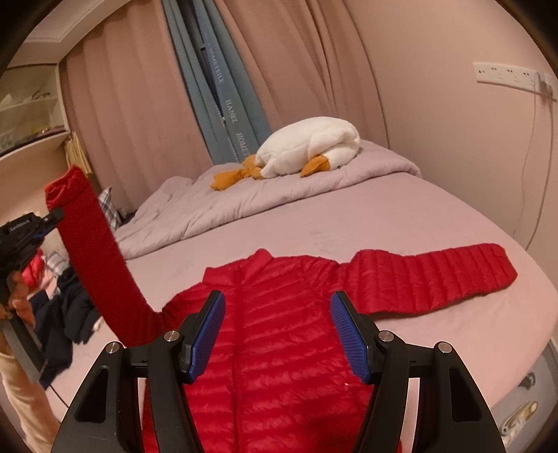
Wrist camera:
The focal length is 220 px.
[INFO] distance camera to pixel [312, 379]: 24 cm
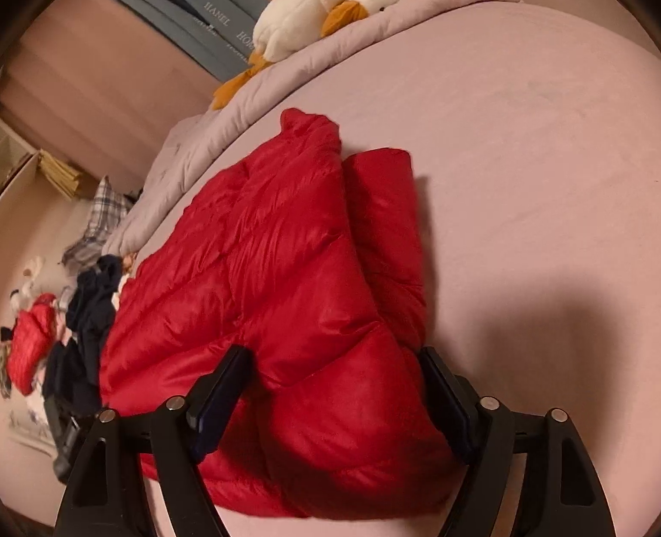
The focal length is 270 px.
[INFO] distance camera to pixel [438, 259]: 13 cm
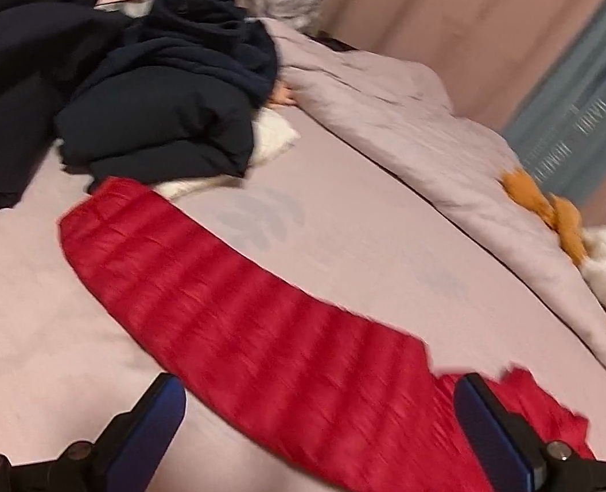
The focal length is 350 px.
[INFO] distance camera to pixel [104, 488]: 5 cm
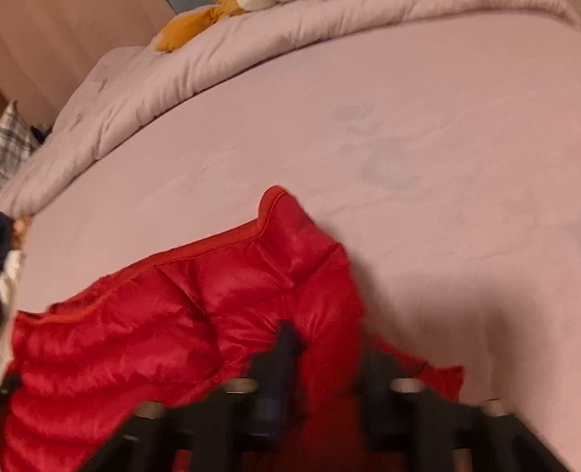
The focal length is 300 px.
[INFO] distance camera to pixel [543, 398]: 10 cm
